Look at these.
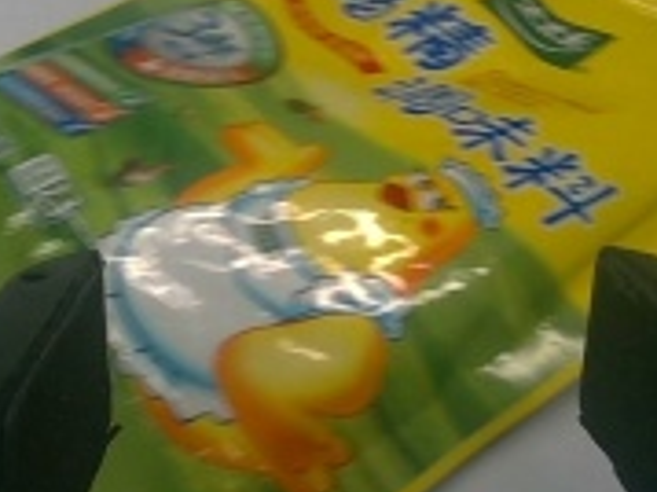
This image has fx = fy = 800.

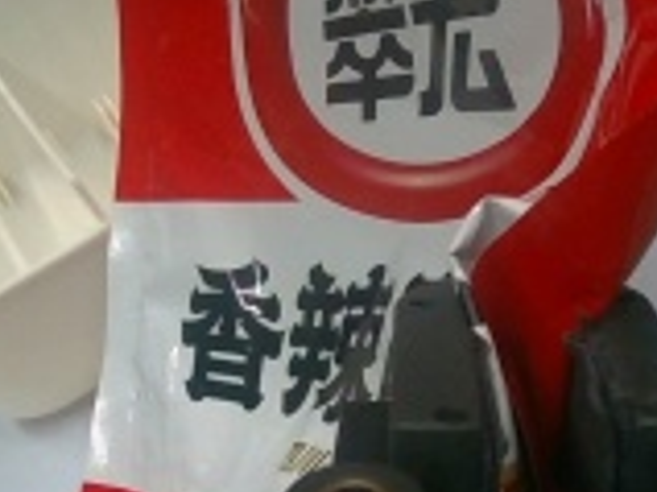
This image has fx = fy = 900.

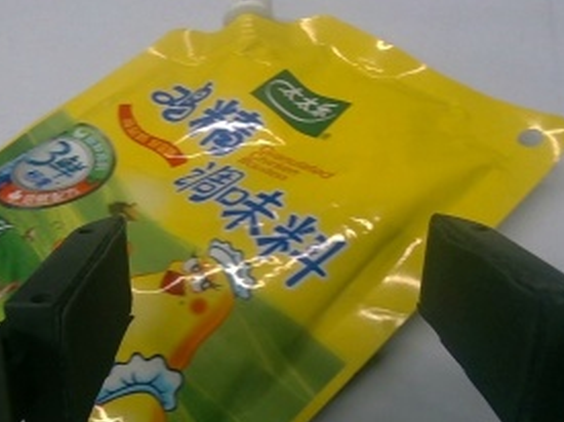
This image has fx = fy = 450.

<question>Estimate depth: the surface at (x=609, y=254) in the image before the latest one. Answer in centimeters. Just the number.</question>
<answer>9.1</answer>
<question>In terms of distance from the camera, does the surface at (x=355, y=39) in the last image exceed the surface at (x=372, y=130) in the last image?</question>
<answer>Yes</answer>
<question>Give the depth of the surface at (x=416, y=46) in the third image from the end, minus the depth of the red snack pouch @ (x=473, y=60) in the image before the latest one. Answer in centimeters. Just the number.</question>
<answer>6.9</answer>
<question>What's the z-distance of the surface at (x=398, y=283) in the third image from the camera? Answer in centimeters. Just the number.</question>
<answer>12.3</answer>
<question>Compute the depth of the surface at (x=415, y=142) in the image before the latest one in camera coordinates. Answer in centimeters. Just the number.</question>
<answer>14.3</answer>
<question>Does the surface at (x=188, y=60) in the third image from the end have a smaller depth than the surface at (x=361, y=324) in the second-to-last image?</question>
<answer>No</answer>
